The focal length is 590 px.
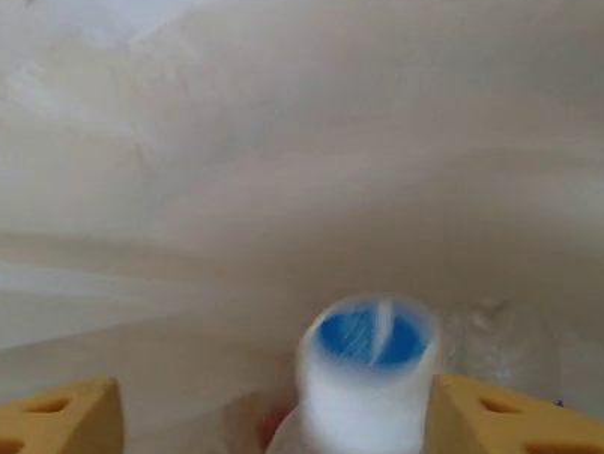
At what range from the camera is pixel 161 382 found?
0.228m

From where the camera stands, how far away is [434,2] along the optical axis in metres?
0.132

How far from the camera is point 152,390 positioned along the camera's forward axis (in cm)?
22.5

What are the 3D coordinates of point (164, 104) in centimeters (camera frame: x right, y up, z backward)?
(-3.5, 3.1, -14.8)

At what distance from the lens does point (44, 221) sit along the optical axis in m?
0.149

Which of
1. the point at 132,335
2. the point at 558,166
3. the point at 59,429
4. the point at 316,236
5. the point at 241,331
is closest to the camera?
the point at 59,429

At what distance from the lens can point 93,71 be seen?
13.1 centimetres

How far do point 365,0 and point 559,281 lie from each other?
0.155 m

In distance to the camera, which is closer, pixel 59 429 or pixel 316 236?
pixel 59 429

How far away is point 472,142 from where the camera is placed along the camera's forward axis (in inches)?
7.23

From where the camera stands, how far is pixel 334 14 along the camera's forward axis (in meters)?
0.137

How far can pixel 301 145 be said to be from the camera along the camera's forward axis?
0.181 meters

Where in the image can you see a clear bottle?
(365,375)

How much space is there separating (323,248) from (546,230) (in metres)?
0.082

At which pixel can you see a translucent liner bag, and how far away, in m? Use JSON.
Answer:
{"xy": [245, 59], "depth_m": 0.145}

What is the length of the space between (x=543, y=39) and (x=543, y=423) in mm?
92

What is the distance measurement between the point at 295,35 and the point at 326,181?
6.8cm

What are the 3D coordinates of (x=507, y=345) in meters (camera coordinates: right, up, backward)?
(0.090, -0.051, -0.267)

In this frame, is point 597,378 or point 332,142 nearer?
point 332,142
